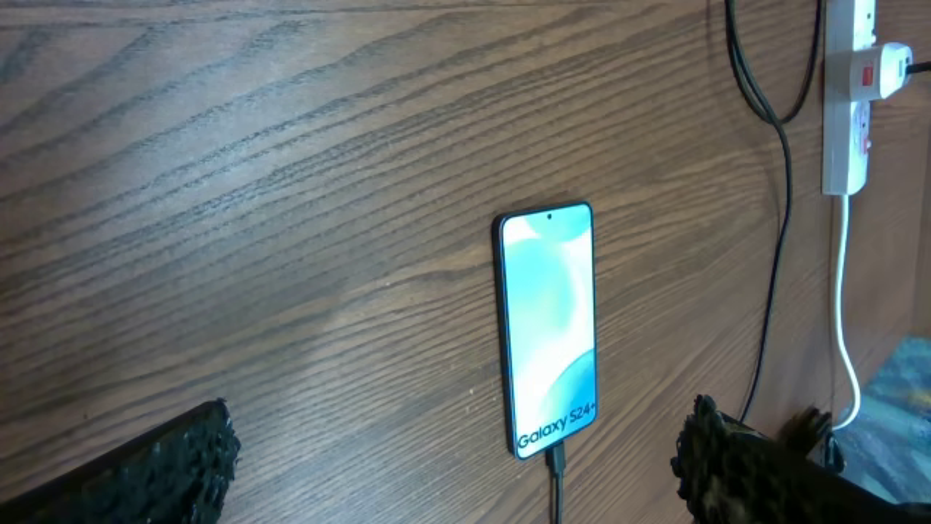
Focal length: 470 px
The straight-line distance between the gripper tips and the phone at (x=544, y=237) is 20.0 cm.
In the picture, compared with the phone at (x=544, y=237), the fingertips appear lower.
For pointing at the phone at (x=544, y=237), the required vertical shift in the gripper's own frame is down.
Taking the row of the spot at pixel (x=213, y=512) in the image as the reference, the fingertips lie above it.
